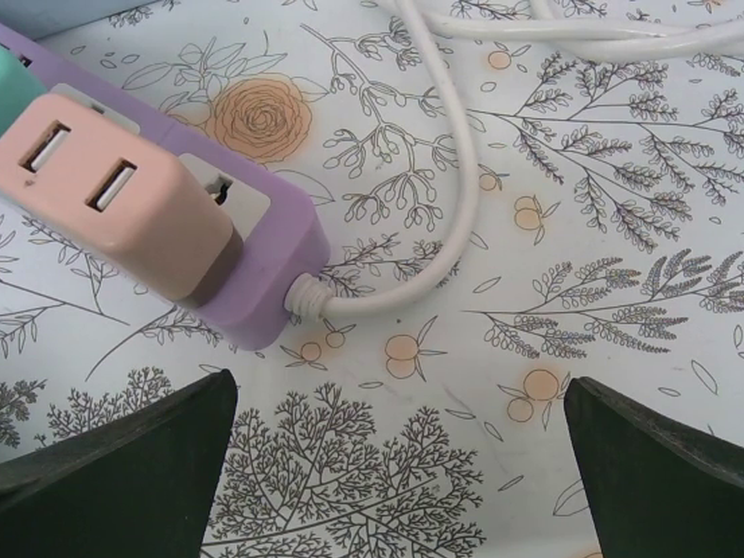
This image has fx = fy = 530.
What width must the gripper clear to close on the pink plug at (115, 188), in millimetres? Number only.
25
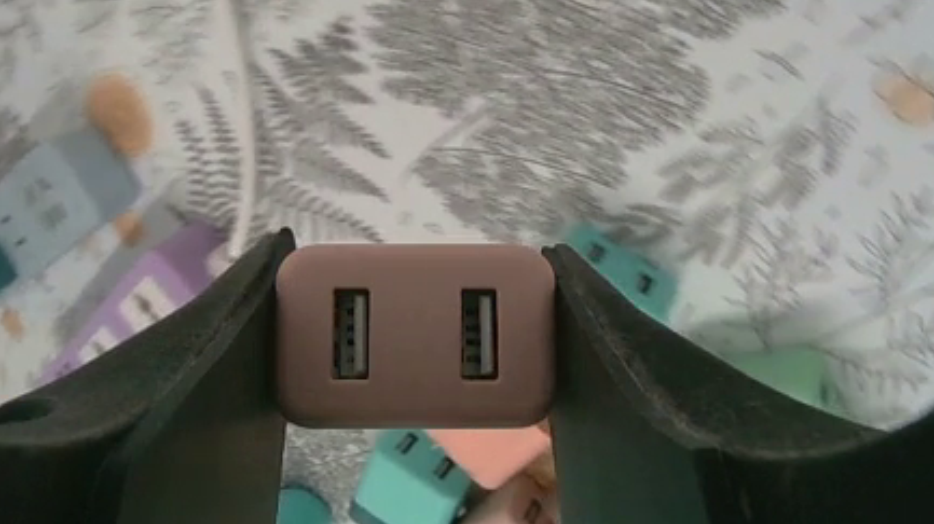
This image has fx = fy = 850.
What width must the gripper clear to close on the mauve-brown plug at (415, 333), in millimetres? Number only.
25
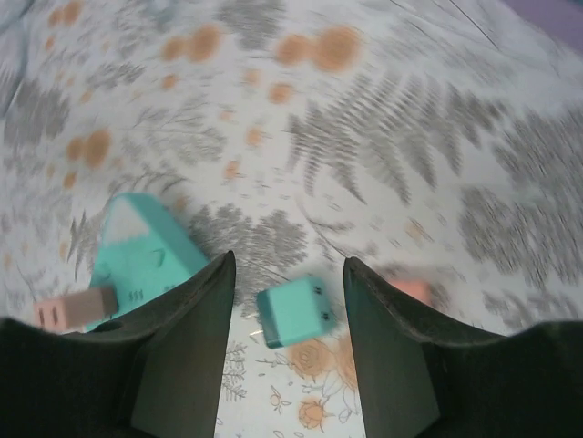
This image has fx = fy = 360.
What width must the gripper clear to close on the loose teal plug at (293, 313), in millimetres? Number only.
49
